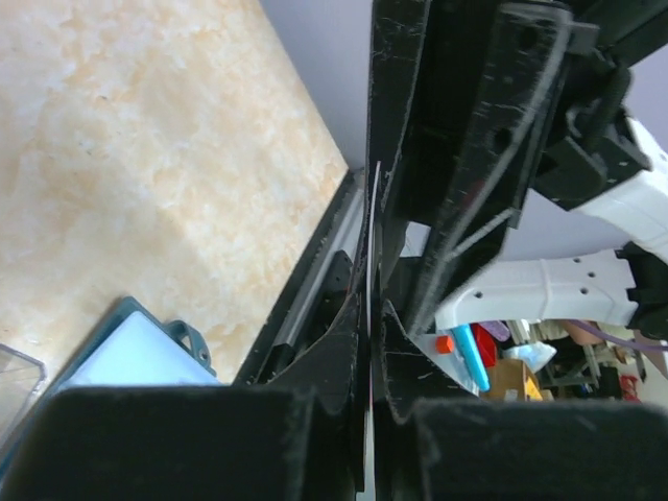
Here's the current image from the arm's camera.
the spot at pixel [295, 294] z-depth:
52.9 cm
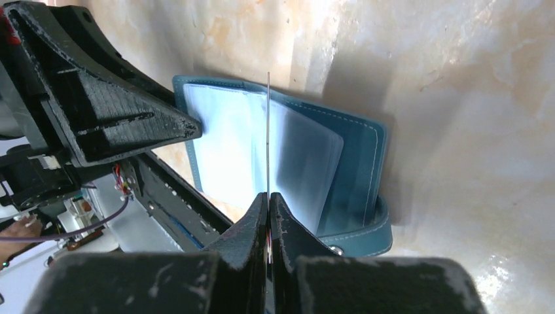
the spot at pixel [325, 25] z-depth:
13.3 cm
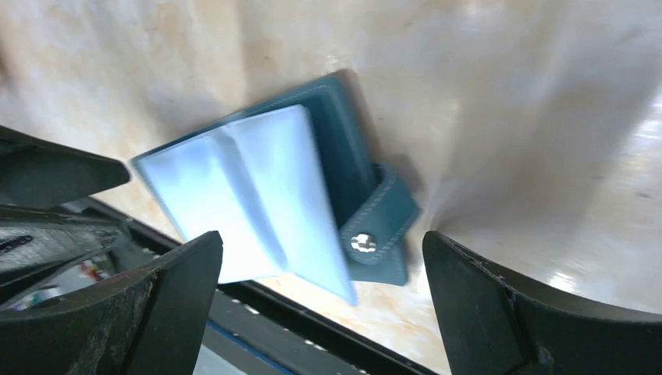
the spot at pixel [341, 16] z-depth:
12.7 cm
